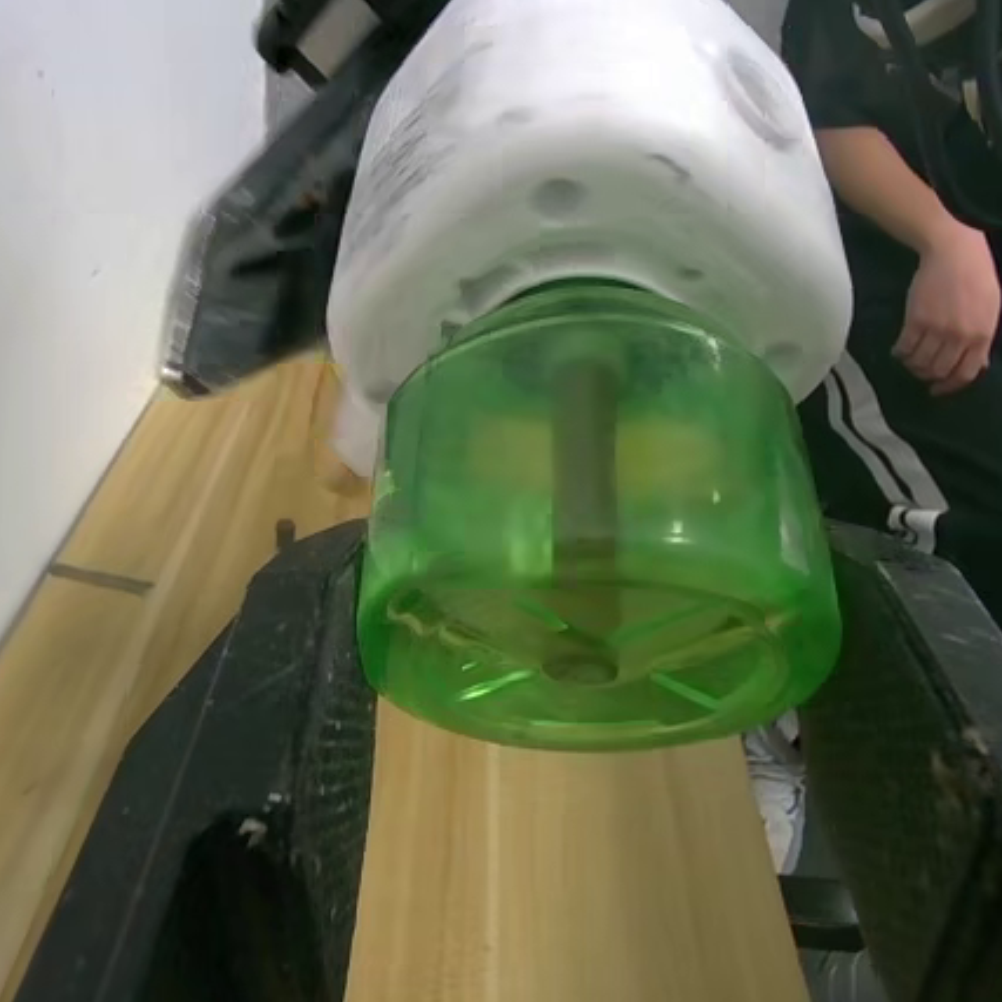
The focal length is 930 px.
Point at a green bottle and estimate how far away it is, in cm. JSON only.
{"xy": [599, 569], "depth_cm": 6.9}
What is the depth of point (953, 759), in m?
0.062
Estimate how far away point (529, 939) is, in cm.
29.4
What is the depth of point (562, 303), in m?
0.079
